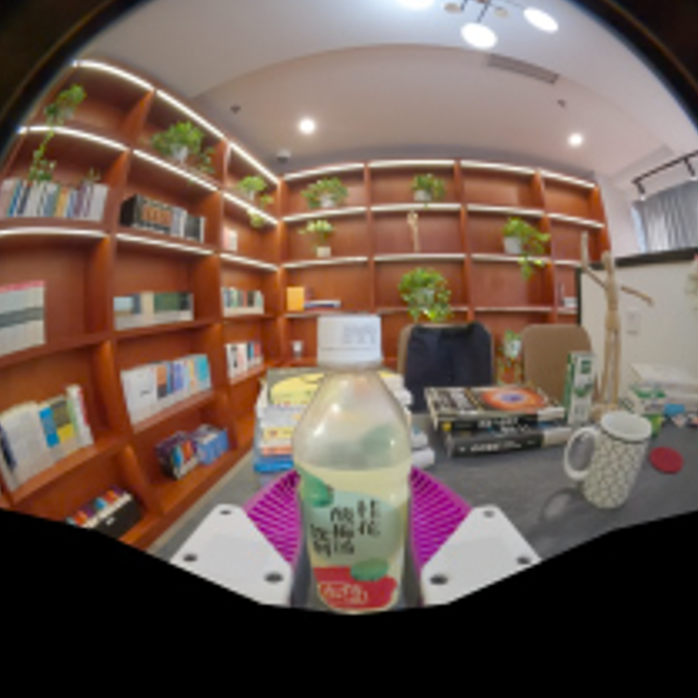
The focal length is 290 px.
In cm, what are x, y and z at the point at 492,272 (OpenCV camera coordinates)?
(125.1, -67.3, 227.0)

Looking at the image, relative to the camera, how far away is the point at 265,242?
2.614 metres

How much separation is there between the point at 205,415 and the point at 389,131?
2.622m

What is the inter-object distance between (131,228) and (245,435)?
162.0 centimetres

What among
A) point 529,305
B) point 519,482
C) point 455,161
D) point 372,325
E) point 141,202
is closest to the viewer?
point 372,325

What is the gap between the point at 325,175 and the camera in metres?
2.360

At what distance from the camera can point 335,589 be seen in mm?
119

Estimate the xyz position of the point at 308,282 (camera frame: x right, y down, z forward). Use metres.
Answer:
(-0.374, -0.620, 2.647)

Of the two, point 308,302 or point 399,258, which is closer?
point 399,258

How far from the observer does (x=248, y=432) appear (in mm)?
2086

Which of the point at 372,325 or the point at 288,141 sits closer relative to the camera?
the point at 372,325

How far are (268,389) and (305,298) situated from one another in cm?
225.2

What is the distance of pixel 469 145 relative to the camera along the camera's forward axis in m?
1.907

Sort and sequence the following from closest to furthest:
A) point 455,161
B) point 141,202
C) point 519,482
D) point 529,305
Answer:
point 519,482
point 141,202
point 455,161
point 529,305

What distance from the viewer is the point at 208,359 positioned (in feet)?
5.820

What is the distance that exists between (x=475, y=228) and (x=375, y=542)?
2.635 metres

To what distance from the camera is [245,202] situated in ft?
6.158

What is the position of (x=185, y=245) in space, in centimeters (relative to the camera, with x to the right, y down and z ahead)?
(-91.2, -57.3, 136.1)

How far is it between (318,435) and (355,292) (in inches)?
99.23

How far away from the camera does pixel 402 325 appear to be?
2489mm

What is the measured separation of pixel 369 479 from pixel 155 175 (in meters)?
1.822

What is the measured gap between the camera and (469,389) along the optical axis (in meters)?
0.530

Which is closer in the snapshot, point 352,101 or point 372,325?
point 372,325
